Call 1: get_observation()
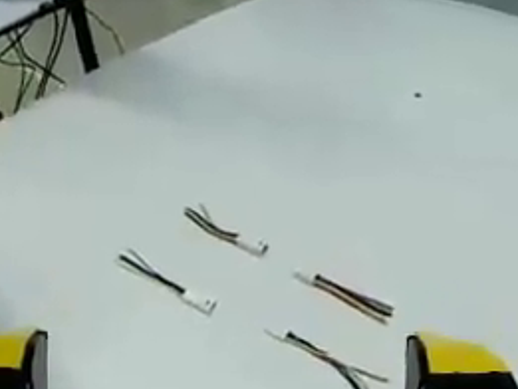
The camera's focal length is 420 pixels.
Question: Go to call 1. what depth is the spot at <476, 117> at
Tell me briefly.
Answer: About 496 mm.

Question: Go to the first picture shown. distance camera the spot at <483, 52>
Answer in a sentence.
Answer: That's 667 mm.

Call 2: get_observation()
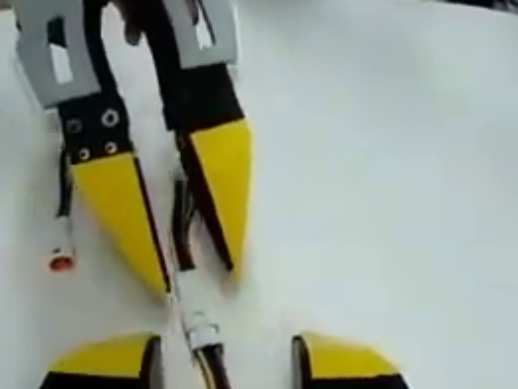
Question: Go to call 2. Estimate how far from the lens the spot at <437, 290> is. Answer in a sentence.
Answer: I'd estimate 166 mm.

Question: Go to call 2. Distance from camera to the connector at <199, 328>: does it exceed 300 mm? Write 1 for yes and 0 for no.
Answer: 0

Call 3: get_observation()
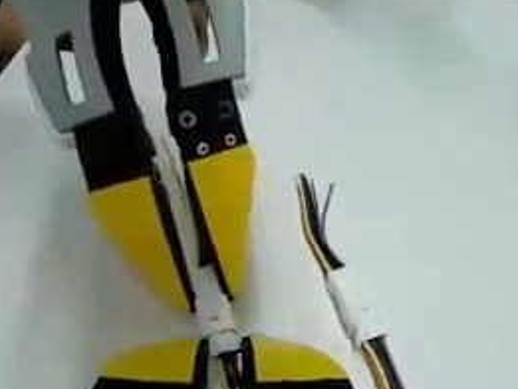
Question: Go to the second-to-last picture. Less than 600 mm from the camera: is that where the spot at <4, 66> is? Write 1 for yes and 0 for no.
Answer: 1

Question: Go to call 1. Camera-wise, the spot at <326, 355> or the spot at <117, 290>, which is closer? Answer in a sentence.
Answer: The spot at <326, 355> is the nearer one.

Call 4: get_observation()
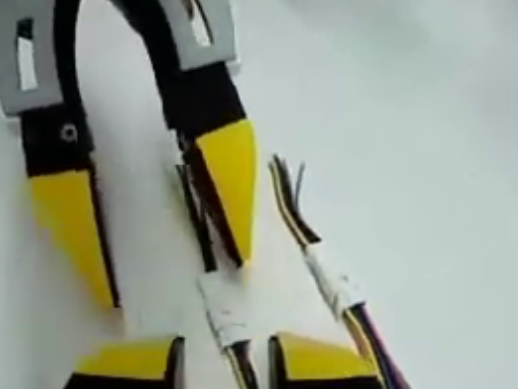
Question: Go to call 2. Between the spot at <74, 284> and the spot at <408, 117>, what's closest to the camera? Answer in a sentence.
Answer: The spot at <74, 284> sits closer.

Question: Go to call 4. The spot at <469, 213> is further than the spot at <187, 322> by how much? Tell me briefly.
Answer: 52 mm more distance.

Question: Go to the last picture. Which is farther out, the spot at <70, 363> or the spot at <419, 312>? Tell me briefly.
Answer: Farther: the spot at <419, 312>

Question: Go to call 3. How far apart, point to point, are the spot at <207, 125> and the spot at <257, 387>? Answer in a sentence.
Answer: My estimate is 80 mm.

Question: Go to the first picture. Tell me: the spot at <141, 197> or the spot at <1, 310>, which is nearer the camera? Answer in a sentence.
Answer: The spot at <1, 310> is in front.

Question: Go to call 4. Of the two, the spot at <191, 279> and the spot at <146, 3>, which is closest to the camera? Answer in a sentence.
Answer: The closer one is the spot at <146, 3>.

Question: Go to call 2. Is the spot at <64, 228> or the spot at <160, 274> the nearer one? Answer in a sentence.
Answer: The nearer one is the spot at <160, 274>.

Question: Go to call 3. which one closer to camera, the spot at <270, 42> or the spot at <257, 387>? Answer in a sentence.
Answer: Pretty sure it's the spot at <257, 387>.

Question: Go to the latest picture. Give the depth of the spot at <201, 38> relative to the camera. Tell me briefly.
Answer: Somewhere near 143 mm.

